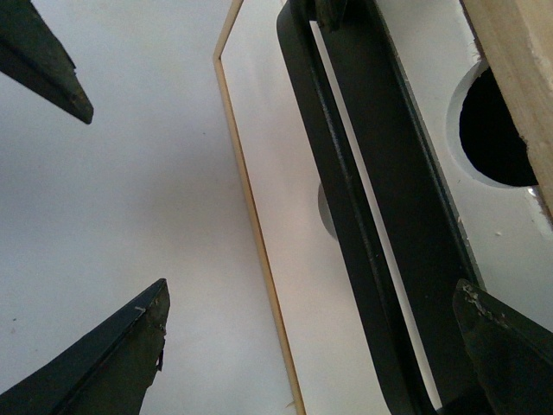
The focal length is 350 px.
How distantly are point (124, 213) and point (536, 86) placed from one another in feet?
0.746

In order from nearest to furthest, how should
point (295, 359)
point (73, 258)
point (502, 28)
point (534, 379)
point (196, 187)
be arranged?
point (534, 379) < point (502, 28) < point (73, 258) < point (295, 359) < point (196, 187)

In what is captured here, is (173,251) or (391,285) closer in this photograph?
(391,285)

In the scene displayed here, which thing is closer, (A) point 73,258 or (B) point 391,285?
(B) point 391,285

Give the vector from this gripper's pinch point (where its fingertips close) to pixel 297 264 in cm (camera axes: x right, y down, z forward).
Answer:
(0.5, 1.0, 11.6)

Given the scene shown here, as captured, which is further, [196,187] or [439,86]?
[196,187]

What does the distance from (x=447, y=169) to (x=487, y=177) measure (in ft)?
0.040

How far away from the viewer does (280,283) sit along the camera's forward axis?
9.49 inches

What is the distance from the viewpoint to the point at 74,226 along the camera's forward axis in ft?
0.720

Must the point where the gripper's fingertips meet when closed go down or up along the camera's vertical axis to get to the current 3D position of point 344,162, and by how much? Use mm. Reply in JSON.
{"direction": "up", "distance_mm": 39}

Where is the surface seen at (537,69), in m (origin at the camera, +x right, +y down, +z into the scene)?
(0.067, -0.037, 0.088)

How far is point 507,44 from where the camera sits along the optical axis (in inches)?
3.64

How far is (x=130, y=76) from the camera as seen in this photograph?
26.4 centimetres

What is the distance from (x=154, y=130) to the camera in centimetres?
26.0

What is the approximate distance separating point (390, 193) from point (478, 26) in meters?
0.056

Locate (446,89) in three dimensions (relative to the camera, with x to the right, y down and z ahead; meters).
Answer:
(0.055, -0.039, 0.110)

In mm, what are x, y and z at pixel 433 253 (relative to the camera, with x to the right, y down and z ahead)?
(52, 14, 114)

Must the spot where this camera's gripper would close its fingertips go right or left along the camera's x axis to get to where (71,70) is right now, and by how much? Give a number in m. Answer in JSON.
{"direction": "left", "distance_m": 0.066}

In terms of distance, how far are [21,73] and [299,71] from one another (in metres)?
0.083

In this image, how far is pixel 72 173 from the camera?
22.8 centimetres

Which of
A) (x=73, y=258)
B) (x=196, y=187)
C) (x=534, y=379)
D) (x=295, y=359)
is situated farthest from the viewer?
(x=196, y=187)

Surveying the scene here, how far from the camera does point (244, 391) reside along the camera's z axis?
232mm

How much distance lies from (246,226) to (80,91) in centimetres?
18.0

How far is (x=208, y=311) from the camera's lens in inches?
9.37

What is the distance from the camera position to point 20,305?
0.196 meters

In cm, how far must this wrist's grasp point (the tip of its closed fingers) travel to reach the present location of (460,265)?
5.1

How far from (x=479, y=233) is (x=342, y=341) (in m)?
0.101
